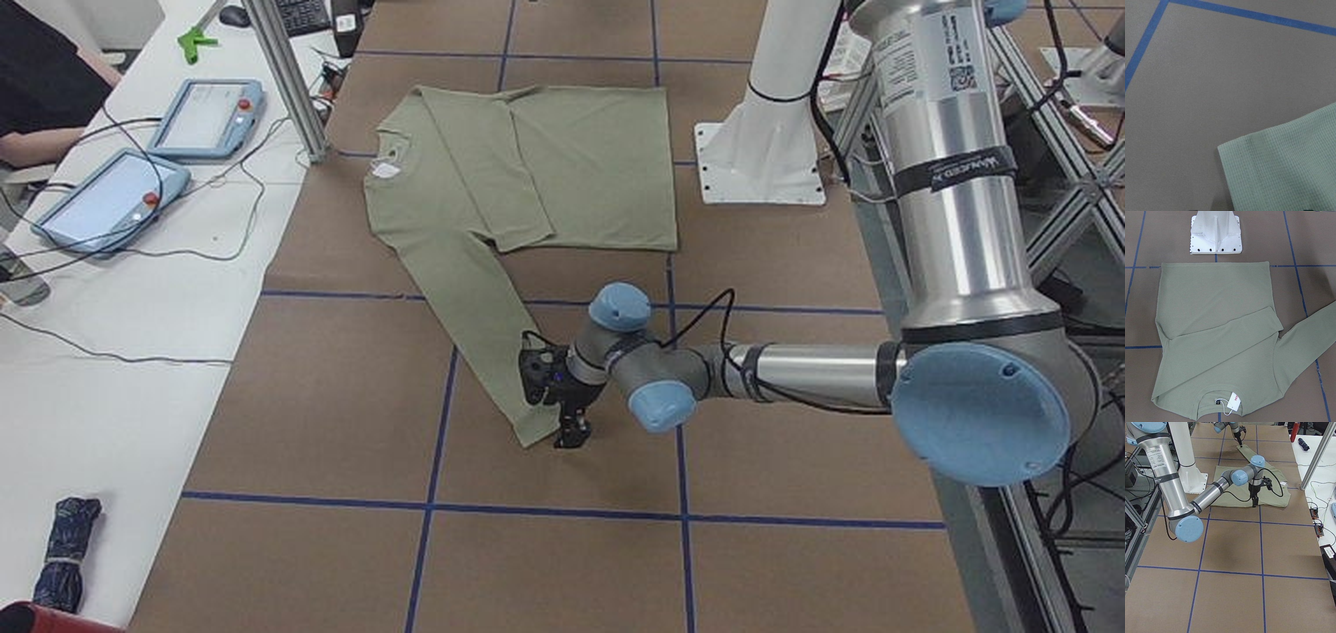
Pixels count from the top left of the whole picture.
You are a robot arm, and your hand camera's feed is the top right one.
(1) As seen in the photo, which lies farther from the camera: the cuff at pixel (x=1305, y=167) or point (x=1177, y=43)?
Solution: Point (x=1177, y=43)
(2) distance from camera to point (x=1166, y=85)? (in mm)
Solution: 194 millimeters
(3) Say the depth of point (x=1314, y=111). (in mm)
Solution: 173 millimeters
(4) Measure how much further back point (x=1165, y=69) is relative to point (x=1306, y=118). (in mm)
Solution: 29 millimeters
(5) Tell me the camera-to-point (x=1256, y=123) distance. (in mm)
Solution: 178 millimeters
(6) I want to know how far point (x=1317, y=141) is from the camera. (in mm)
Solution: 166 millimeters
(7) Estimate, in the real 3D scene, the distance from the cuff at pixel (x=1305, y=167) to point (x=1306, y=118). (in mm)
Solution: 40 millimeters
